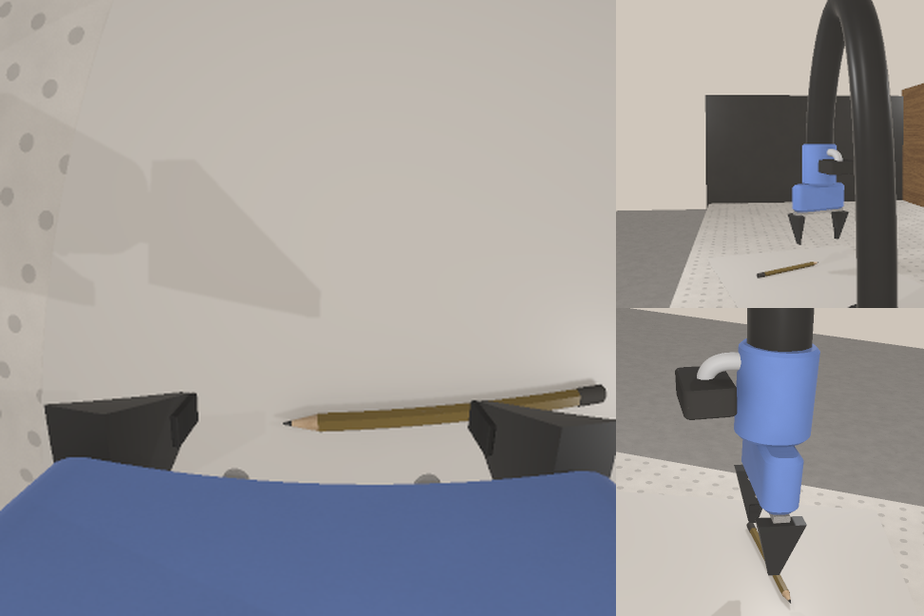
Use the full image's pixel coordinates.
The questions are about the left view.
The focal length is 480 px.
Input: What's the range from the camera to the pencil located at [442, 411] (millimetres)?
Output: 193mm.
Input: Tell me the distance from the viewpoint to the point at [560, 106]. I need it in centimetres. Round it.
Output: 17cm.
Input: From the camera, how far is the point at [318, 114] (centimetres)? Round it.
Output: 18cm.
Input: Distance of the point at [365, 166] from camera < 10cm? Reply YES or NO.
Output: NO.
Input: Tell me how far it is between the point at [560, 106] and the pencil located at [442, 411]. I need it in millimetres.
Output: 142mm.
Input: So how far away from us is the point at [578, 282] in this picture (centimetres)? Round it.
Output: 19cm.
